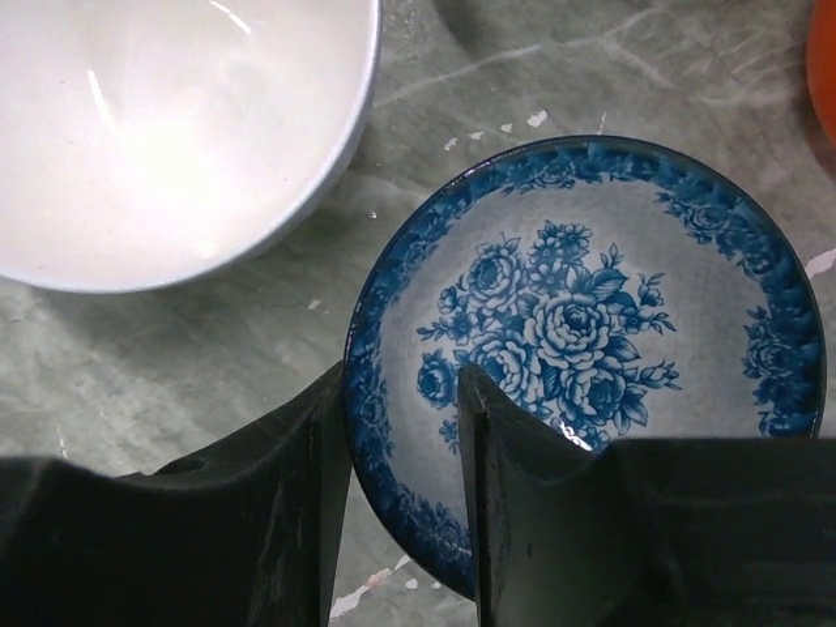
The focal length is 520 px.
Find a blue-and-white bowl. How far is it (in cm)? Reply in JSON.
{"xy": [634, 301], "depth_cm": 16.0}
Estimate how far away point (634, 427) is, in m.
0.164
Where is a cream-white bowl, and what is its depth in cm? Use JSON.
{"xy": [175, 131], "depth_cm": 15.6}
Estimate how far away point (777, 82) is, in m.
0.176
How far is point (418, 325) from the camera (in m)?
0.153
